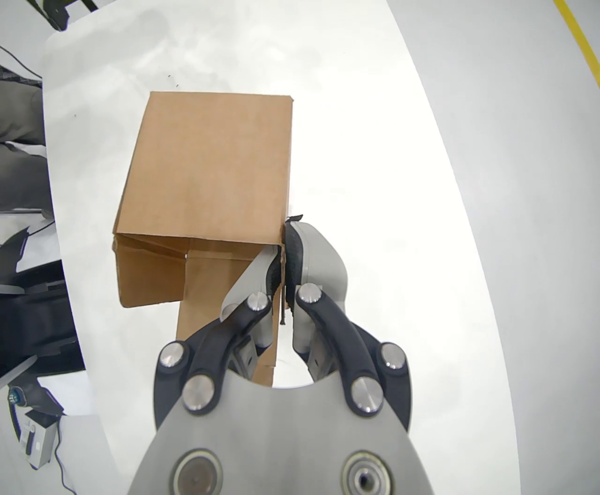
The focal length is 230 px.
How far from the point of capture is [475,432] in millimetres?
273

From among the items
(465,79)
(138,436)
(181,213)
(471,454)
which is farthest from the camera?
(465,79)

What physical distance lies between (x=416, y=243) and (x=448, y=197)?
0.079 metres

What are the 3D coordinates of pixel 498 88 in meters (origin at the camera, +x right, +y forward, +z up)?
(0.945, 0.892, 0.662)

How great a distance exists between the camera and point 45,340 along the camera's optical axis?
0.570 meters

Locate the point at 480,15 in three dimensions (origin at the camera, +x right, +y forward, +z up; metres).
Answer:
(0.938, 0.921, 1.071)

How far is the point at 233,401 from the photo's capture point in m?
0.055

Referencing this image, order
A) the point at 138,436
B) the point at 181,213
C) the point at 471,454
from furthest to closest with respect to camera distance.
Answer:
1. the point at 138,436
2. the point at 471,454
3. the point at 181,213

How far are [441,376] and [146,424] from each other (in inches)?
17.04

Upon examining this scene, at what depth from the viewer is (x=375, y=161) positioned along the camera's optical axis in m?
0.306

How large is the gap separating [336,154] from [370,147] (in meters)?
0.048

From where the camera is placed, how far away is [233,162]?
11.3 centimetres

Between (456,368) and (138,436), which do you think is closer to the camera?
(456,368)

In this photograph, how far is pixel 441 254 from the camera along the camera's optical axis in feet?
0.961

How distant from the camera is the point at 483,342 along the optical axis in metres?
0.281

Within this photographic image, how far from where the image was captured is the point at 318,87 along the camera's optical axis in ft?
1.034

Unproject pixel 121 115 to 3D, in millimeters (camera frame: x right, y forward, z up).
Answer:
(-262, 337, 190)

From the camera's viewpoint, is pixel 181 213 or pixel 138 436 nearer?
pixel 181 213

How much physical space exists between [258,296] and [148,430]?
1.330 ft

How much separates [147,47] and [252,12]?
17.8 centimetres

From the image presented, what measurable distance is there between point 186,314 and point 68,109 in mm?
430

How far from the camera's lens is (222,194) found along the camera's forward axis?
10.9 cm

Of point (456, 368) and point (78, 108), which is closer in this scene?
point (456, 368)
